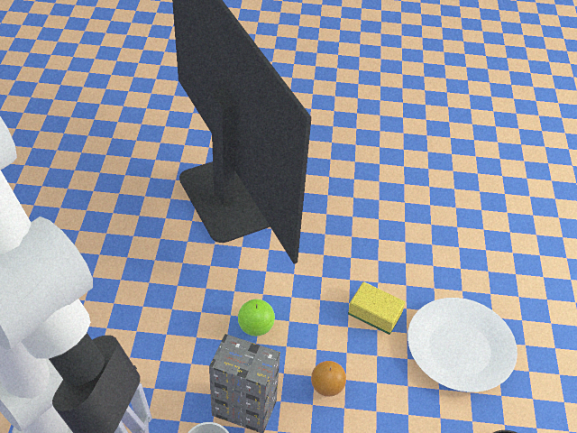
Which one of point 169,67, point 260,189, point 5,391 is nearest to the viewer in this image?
point 5,391

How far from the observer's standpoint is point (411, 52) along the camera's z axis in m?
2.002

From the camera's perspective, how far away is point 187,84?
1.652 m

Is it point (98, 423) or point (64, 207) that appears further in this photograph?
point (64, 207)

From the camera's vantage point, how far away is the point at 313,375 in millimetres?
1314

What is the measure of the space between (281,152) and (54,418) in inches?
21.64

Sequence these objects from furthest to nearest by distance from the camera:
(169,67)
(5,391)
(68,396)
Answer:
(169,67) > (5,391) > (68,396)

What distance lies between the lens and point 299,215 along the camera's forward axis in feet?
4.227

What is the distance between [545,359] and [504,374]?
0.341 feet

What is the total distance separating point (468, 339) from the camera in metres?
1.422

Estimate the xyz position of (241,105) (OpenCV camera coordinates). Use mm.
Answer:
(-85, -201, 1374)

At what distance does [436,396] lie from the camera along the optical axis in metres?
1.345

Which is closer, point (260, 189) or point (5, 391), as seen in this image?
point (5, 391)

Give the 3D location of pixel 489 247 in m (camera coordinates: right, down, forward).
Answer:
(0.417, 0.064, 1.577)

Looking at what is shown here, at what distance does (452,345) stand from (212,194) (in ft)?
1.920

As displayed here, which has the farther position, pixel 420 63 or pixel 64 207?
pixel 420 63

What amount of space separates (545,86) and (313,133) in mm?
632

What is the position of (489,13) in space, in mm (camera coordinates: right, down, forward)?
(566, -571, 2141)

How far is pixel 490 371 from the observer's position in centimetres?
137.4

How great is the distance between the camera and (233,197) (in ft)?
5.214

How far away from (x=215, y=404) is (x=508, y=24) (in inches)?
55.08

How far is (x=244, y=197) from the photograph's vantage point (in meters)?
1.622

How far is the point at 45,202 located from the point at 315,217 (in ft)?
1.865
